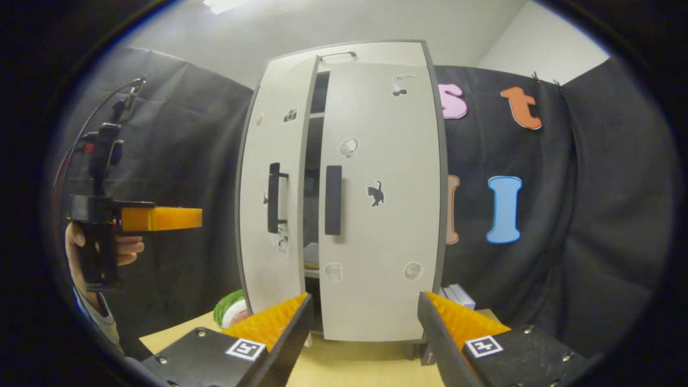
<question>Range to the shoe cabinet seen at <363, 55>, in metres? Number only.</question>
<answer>0.491</answer>
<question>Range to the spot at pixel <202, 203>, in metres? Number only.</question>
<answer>0.961</answer>
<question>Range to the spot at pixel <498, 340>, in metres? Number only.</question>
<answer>0.048</answer>
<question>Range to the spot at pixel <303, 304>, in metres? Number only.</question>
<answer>0.123</answer>
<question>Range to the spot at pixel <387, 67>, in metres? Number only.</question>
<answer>0.449</answer>
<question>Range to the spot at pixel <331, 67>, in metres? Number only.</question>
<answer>0.488</answer>
